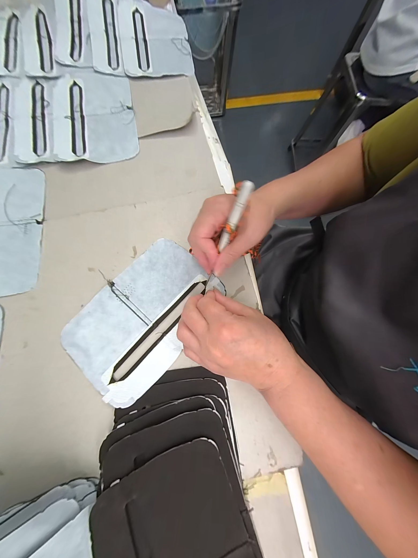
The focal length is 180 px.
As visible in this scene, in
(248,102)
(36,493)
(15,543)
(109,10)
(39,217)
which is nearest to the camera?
(15,543)

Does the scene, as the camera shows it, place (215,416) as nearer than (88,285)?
Yes

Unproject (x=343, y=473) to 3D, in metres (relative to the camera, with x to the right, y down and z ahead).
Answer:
(0.116, 0.168, 0.157)

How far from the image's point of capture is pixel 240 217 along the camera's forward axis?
0.625 feet

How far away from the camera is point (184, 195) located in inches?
11.07

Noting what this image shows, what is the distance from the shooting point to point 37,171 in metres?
0.285

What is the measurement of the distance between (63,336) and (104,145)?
0.302m

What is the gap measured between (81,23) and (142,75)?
178mm

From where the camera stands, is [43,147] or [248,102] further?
[248,102]

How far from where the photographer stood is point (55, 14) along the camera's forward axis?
35.0 cm

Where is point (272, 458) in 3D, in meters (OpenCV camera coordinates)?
(0.070, 0.198, 0.201)

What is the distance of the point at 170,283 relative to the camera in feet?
0.816

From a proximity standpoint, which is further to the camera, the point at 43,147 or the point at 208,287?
the point at 43,147

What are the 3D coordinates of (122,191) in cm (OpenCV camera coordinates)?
(-13.3, -13.4, 28.0)

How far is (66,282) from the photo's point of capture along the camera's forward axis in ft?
0.822

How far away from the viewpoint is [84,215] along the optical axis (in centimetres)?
27.1

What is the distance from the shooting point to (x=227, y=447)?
19.8 centimetres

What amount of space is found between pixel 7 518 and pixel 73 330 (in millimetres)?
158

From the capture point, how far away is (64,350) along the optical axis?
22.8 cm

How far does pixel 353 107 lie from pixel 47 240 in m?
1.248

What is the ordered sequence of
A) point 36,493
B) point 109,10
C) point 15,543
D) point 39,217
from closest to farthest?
1. point 15,543
2. point 36,493
3. point 39,217
4. point 109,10

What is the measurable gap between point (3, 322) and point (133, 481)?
24.6 centimetres

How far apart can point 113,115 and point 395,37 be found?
1056 millimetres
